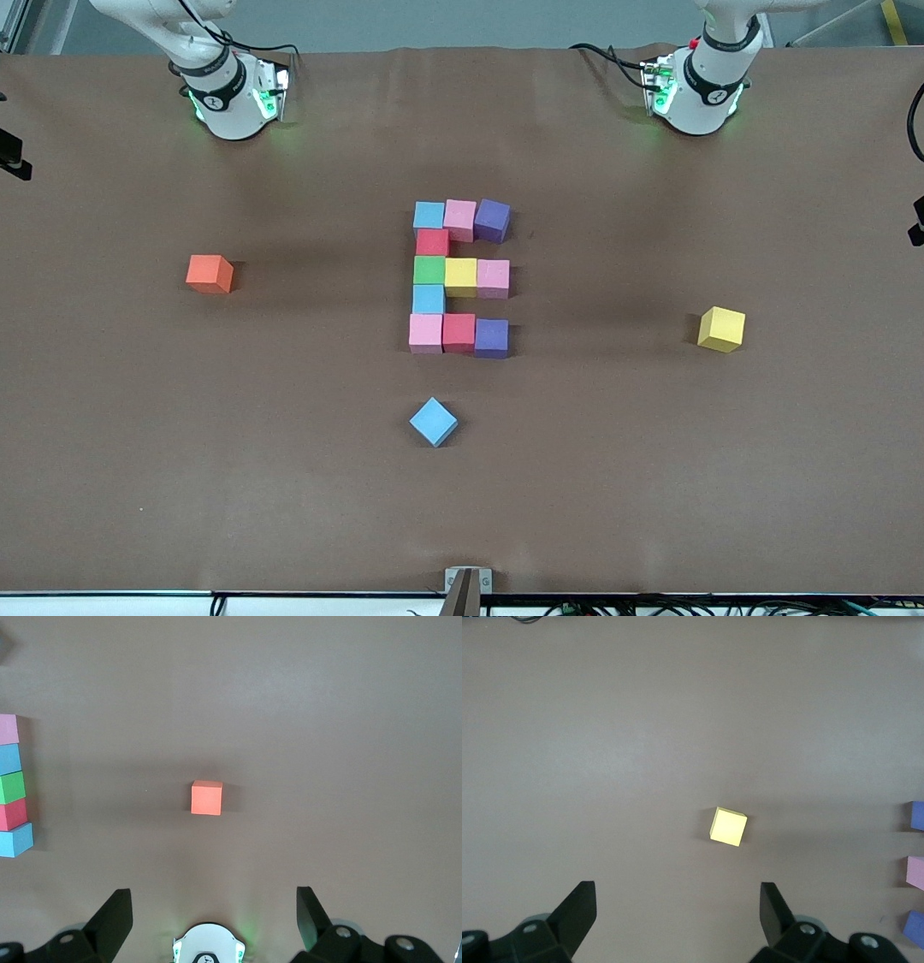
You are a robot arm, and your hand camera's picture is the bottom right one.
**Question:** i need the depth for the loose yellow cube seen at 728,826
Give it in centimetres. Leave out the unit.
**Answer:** 56.9

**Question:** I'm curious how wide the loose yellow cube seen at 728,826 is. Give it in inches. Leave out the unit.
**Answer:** 2.6

